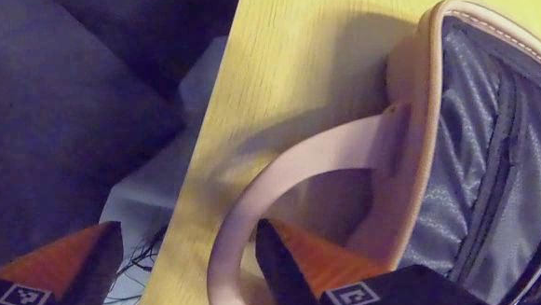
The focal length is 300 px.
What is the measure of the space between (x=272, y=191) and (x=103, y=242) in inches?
3.23

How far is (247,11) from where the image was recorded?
168mm

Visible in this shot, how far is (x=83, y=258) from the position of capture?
3.84 inches

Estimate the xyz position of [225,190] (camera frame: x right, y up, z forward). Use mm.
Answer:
(-25, -26, 174)

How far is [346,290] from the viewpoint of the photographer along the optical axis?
8.7 centimetres

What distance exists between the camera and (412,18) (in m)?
0.19

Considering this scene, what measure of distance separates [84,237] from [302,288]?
0.10 m

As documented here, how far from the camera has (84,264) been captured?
0.09 metres

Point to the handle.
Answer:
(226, 258)

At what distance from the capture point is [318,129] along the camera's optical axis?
0.589 feet

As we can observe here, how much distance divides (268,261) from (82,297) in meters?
0.08

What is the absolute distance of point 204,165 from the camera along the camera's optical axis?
0.17 meters

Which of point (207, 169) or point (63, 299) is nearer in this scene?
point (63, 299)

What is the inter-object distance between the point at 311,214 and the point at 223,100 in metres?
0.10

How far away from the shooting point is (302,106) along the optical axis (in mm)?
177

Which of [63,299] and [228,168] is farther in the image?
[228,168]

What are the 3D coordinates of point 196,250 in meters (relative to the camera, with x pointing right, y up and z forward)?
(-0.042, -0.071, 0.176)
